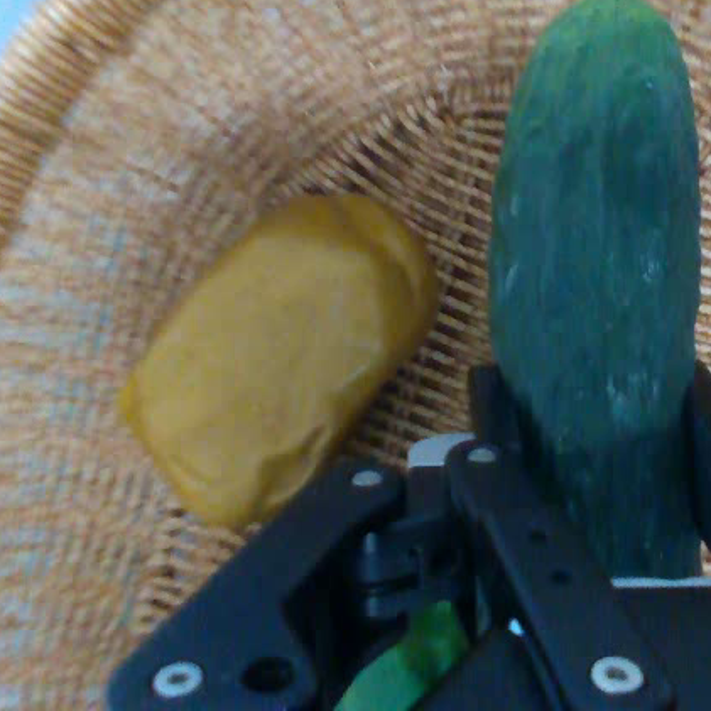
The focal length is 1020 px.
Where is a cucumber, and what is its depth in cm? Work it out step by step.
Location: (602, 188)
Opposite edges: (490, 277), (700, 277)
Apparent size = 700 - 490 = 210 px
Physical size ≈ 3.5 cm
Depth = focal length · physical size / apparent size = 1020 · 3.5 / 210 = 17.0 cm
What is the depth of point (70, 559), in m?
0.298
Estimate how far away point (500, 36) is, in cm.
26.5
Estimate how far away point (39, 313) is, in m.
0.272
